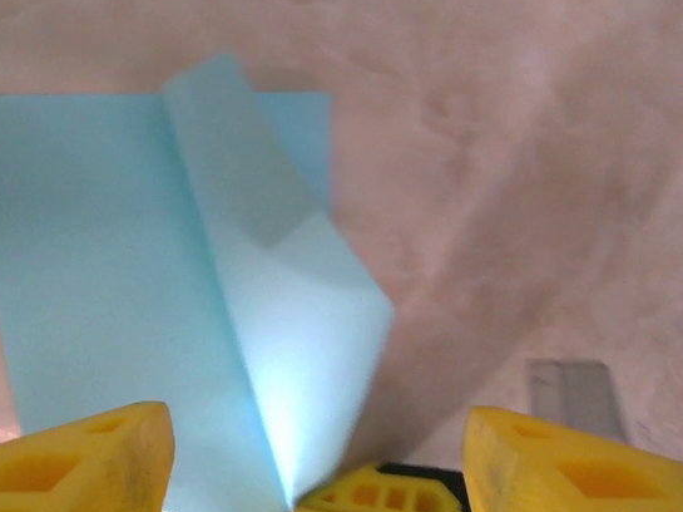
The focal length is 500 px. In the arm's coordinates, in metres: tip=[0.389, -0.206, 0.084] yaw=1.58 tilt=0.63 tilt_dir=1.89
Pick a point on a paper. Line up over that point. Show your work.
Paper: at (153, 276)
Where the gripper would land: (187, 311)
Gap right in the picture ≈ -0.009 m
Gap up in the picture ≈ 0.012 m
Picture right, in the arm's axes = (cos(yaw), sin(yaw)) = (cos(1.58), sin(1.58)) = (-0.009, 1.000)
Picture up, in the arm's axes = (-sin(yaw), cos(yaw)) = (-1.000, -0.009)
Move = gap right × picture right + gap up × picture up = -0.009 × (-0.009, 1.000) + 0.012 × (-1.000, -0.009) = (-0.012, -0.009) m
Goal = tip + move = (0.389, -0.206) + (-0.012, -0.009) = (0.377, -0.215) m
Distance to move = √((-0.012)² + (-0.009)²) = 0.015 m
Lined up before moving (within 0.02 m)? 0.015 < 0.02, so yes
